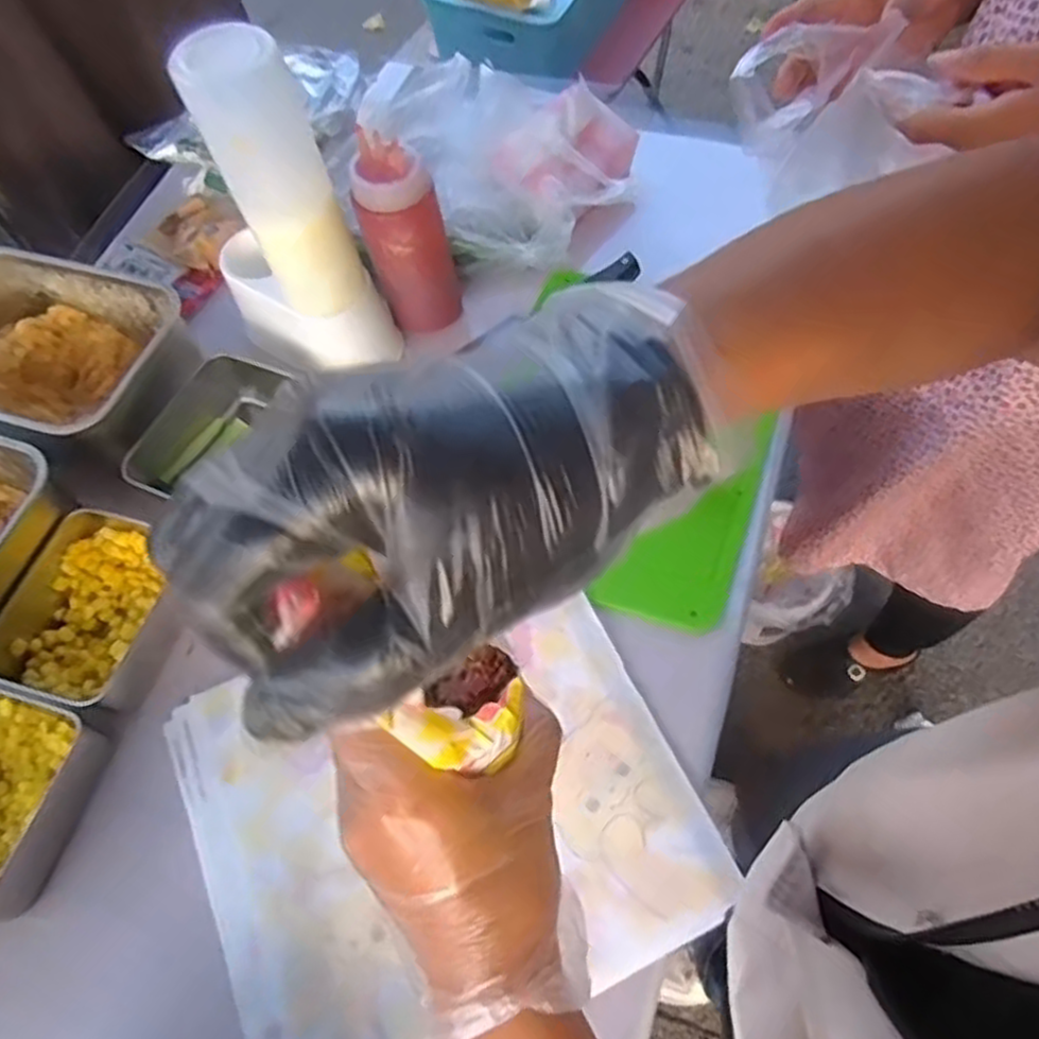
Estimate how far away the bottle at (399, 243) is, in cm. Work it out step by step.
Edges: (361, 126), (426, 335)
Real span ≈ 18.5 cm
Span in pixels = √((426 − 361)² + (335 − 126)²) = 219 px
Focal length ≈ 780 px
Distance from the camera = focal length × real span / span in pixels = 780 × 18.5 / 219 = 65.9 cm
